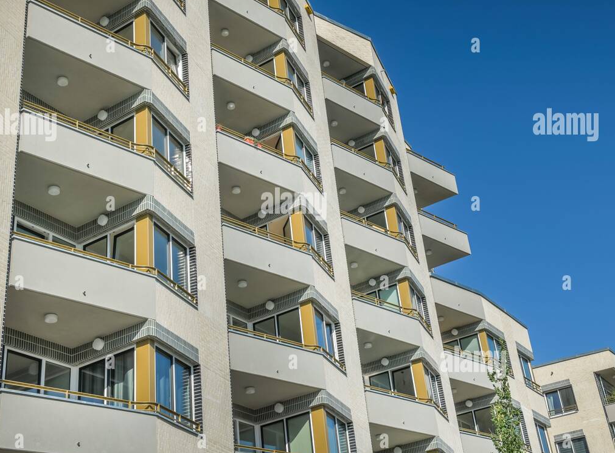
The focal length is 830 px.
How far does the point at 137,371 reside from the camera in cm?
2006

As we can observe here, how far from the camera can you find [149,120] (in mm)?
24122

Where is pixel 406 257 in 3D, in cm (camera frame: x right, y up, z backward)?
(433, -135, -3632)

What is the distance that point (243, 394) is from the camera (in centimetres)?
2627

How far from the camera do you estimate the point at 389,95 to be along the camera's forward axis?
146ft

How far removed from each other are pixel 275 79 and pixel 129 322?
14779 mm

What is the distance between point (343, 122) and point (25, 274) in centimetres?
2362

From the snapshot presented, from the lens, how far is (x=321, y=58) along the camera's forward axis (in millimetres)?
41643

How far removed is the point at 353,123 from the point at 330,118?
3.89ft

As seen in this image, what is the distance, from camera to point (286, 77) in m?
33.6

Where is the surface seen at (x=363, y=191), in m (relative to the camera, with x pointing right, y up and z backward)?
(2.56, 1.60, -37.78)

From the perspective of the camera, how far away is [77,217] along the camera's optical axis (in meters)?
23.0

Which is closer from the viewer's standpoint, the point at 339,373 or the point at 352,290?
the point at 339,373

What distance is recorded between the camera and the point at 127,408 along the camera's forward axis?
749 inches

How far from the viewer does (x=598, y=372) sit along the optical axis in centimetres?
5479

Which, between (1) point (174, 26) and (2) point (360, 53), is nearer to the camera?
(1) point (174, 26)

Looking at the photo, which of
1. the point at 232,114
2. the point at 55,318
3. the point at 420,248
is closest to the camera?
the point at 55,318

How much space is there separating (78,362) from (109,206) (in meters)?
4.35

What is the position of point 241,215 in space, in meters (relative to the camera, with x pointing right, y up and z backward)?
(-2.46, 0.42, -30.86)

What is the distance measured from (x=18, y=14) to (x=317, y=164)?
15492 millimetres

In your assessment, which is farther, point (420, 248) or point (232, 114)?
point (420, 248)

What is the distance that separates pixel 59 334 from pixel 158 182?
4972 mm

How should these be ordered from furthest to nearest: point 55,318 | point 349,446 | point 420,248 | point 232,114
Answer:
point 420,248 → point 232,114 → point 349,446 → point 55,318
